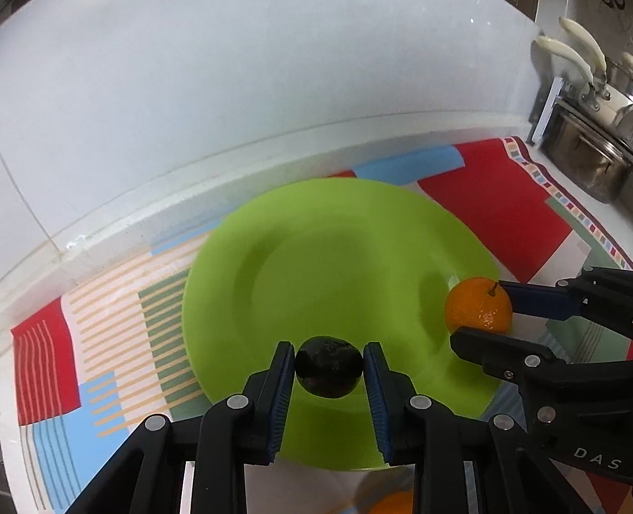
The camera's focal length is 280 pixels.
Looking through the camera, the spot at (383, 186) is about 0.232 meters away.
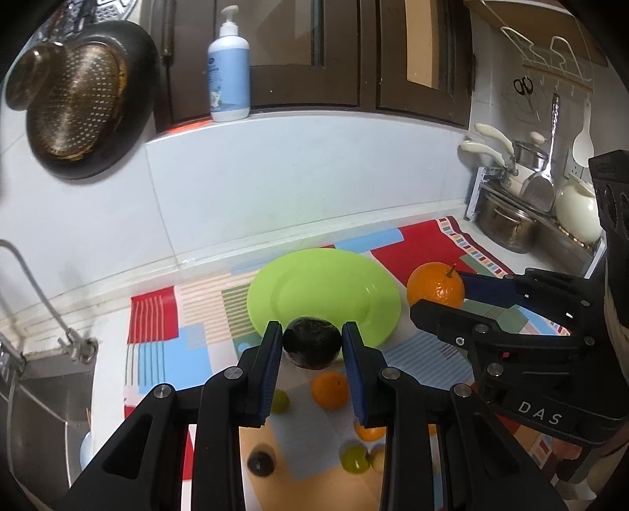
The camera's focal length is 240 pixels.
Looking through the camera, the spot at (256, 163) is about 0.317 meters away.
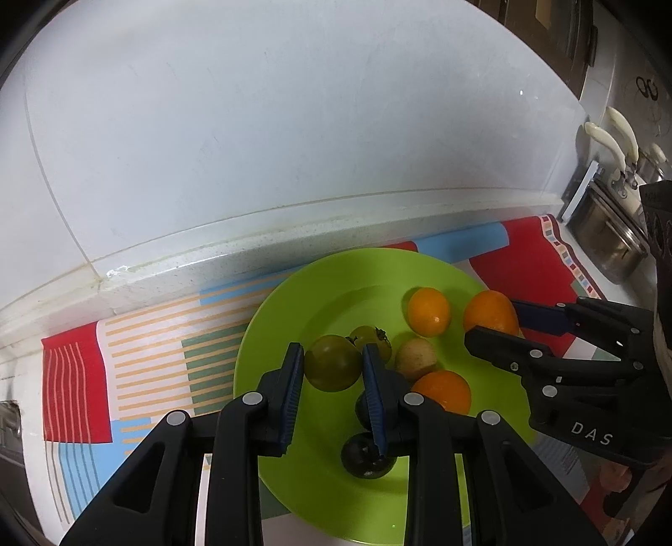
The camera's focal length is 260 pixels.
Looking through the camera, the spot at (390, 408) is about 0.074 meters away.
